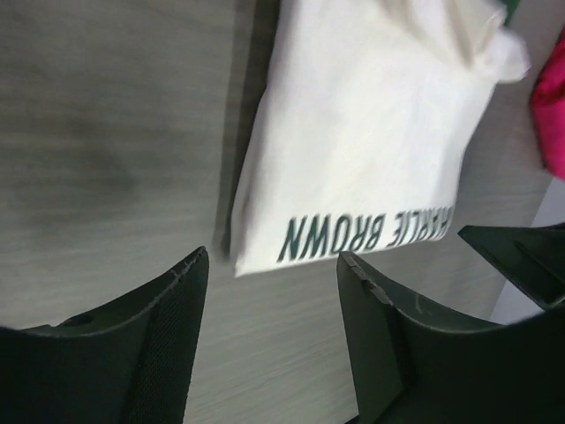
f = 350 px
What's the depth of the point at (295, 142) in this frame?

About 19 centimeters.

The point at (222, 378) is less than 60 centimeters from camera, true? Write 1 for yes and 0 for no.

1

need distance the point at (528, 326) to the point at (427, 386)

About 3 centimeters.

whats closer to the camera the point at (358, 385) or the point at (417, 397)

The point at (417, 397).

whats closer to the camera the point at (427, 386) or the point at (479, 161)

The point at (427, 386).

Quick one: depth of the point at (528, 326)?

About 4 centimeters.

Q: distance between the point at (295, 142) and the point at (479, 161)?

About 29 centimeters.

